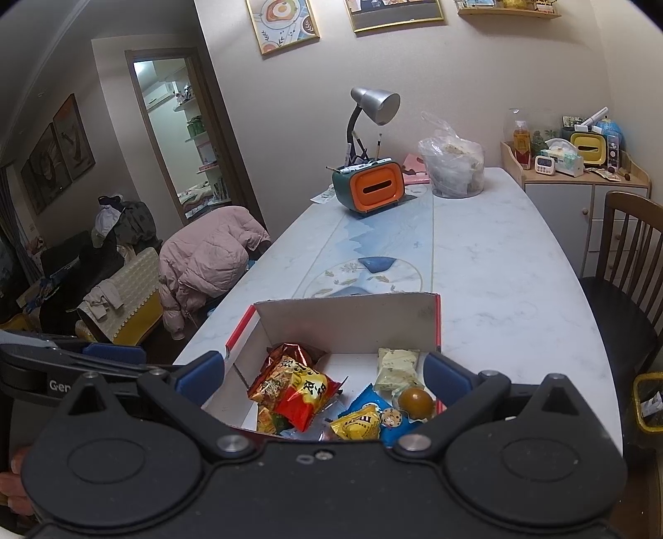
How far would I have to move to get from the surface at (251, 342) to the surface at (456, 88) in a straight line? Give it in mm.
1237mm
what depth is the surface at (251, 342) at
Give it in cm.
44.8cm
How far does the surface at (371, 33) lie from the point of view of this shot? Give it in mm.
972mm
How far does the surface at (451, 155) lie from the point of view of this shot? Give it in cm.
83.7cm
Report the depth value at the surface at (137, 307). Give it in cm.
177.8cm
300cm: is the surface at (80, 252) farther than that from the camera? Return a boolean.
false
